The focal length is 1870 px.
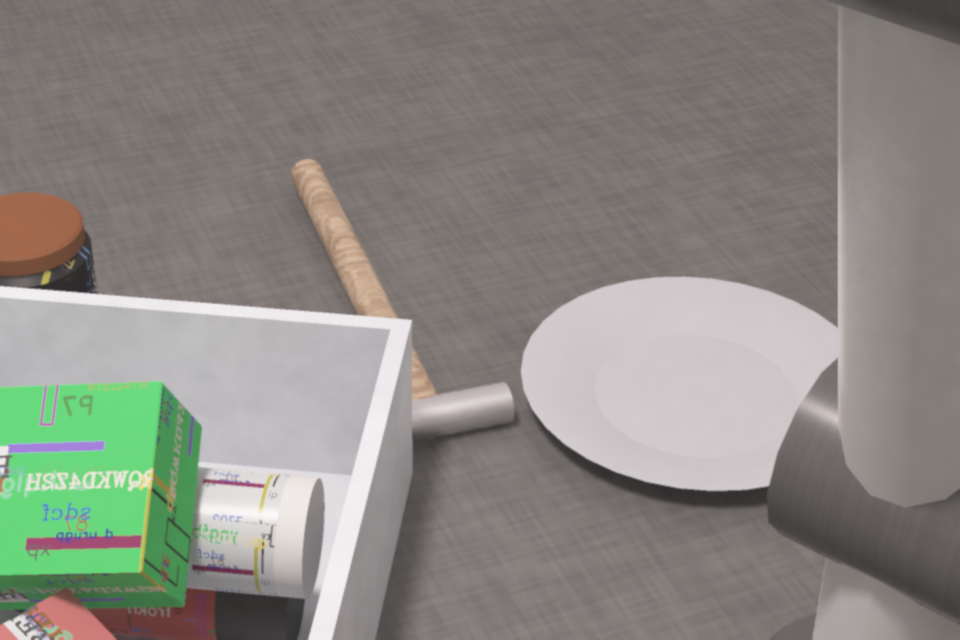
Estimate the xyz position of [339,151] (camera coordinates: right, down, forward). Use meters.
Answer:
(-0.115, -0.137, 1.523)

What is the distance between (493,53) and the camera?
5.476 feet

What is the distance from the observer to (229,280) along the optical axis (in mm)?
1369

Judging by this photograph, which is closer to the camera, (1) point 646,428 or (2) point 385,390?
(2) point 385,390

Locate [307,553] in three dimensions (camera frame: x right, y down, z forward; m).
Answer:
(-0.091, 0.124, 0.988)

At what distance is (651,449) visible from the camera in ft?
3.971

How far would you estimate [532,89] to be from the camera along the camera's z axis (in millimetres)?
1616

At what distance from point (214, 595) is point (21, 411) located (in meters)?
0.162

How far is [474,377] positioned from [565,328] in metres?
0.075

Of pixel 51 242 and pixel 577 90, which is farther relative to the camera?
pixel 577 90

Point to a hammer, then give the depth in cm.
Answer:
(376, 302), 130.5 cm

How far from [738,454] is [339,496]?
0.259 meters

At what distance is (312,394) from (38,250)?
0.196 m

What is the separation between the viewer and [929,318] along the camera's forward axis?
0.774 m

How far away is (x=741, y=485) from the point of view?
116.2cm

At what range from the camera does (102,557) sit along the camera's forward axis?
89.7 centimetres

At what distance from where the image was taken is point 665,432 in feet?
4.024

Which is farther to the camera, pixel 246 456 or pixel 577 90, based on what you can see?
pixel 577 90
